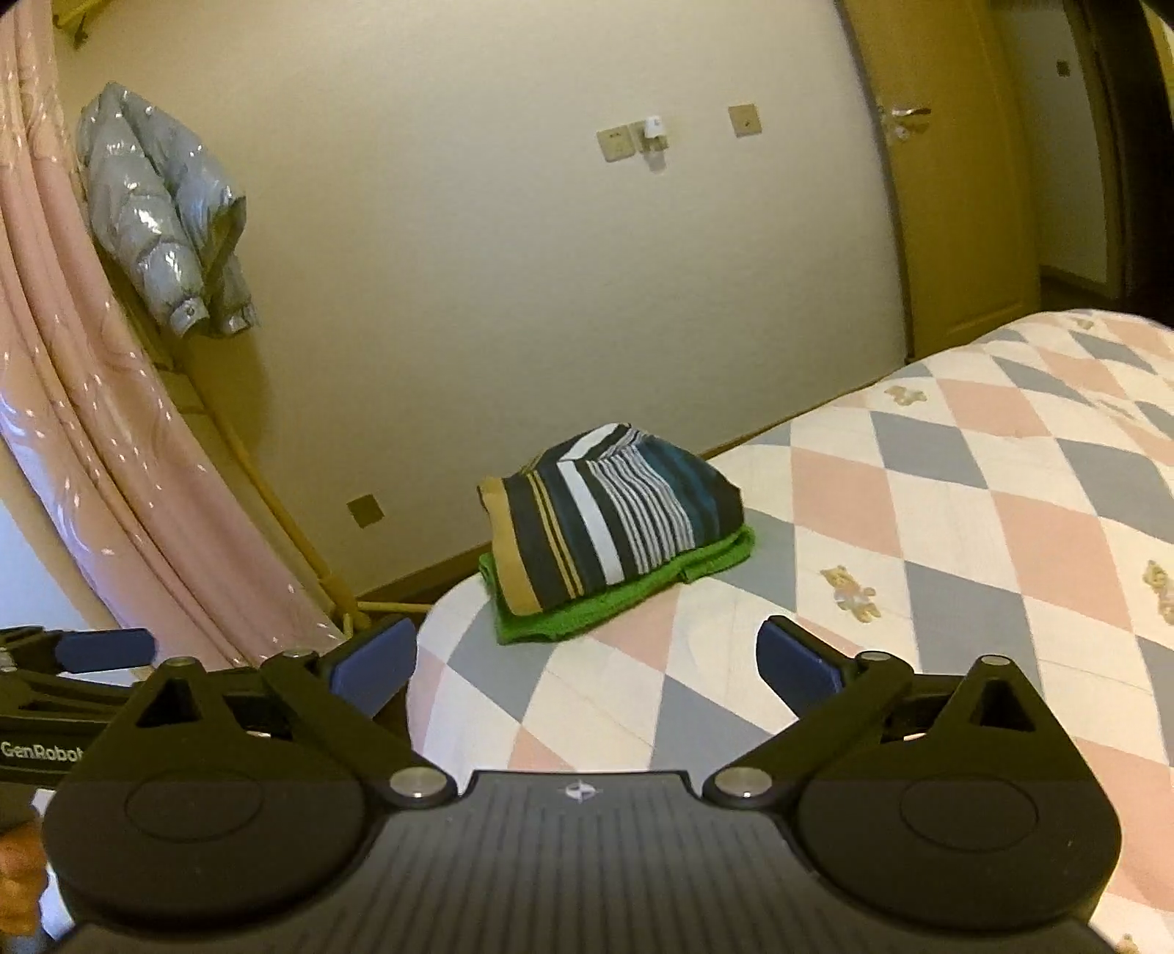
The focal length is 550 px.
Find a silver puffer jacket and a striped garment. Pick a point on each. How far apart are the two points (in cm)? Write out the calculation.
Silver puffer jacket: pixel (165, 207), depth: about 72.3 cm
Striped garment: pixel (613, 501), depth: about 59.0 cm
Difference in the image plane: about 101.2 cm
Depth difference = 72.3 - 59.0 = 13.3 cm
Total distance = sqrt(difference in the image plane^2 + depth difference^2) = sqrt(101.2^2 + 13.3^2) = 102.1 cm
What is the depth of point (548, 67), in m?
1.140
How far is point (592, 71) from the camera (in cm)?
116.5
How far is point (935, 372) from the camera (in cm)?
69.8
